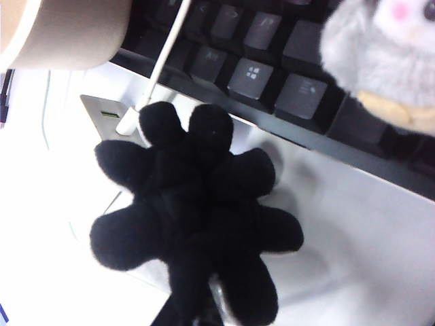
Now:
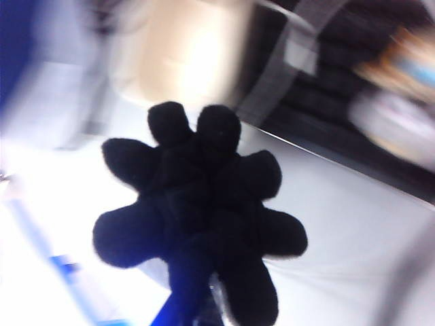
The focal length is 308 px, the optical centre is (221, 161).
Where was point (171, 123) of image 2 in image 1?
moved
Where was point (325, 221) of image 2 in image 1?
hidden
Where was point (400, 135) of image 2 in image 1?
[399, 71]
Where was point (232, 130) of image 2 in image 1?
moved
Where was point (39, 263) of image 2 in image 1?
out of view
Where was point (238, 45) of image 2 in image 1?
out of view
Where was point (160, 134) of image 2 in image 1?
moved
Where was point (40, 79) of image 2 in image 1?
out of view
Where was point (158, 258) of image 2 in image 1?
on the gripper
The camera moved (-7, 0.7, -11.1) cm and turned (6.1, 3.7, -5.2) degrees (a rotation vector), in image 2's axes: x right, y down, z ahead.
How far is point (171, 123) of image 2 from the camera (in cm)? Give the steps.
Same point in image 1: it moved, so can't triangulate
Estimated depth ≈ 12.3 cm
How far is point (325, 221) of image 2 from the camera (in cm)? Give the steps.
Same point in image 1: hidden, so can't triangulate
Estimated depth ≈ 25.7 cm
